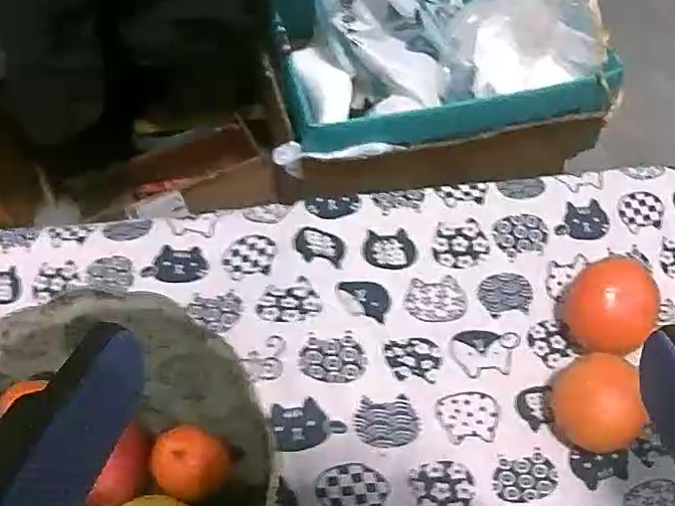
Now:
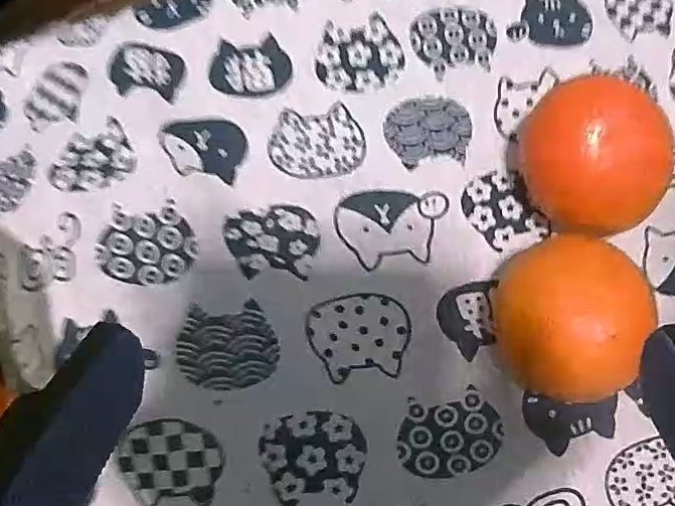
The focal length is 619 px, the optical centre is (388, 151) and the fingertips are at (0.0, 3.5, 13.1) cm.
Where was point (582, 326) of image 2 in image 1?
[607, 402]
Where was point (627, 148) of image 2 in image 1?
[631, 301]
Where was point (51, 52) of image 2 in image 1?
[241, 226]
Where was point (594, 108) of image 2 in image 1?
[610, 278]
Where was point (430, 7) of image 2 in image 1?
[505, 214]
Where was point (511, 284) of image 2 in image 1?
[564, 381]
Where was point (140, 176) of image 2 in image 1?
[325, 315]
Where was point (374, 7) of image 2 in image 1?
[469, 213]
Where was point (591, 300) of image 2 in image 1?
[611, 388]
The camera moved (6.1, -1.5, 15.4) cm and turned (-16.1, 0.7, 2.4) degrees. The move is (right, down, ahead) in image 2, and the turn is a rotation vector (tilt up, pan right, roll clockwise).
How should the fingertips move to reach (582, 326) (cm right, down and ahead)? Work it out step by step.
Same point in image 1: (607, 402)
Lens distortion: too large to triangulate
Estimated depth ≈ 19.4 cm
Right of the camera ≈ 6.5 cm
Down from the camera ≈ 5.9 cm
From the fingertips = (right, down, depth) − fingertips = (6.5, 5.9, 19.4) − (0.0, 3.5, 13.1) = (6.5, 2.4, 6.3) cm
Between the fingers? no
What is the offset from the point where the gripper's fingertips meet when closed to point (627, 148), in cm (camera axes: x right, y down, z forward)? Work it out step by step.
Same point in image 1: (631, 301)
Lens distortion: too large to triangulate
Estimated depth ≈ 22.5 cm
Right of the camera ≈ 9.2 cm
Down from the camera ≈ -0.1 cm
From the fingertips = (right, down, depth) − fingertips = (9.2, -0.1, 22.5) − (0.0, 3.5, 13.1) = (9.2, -3.6, 9.4) cm
Between the fingers? no
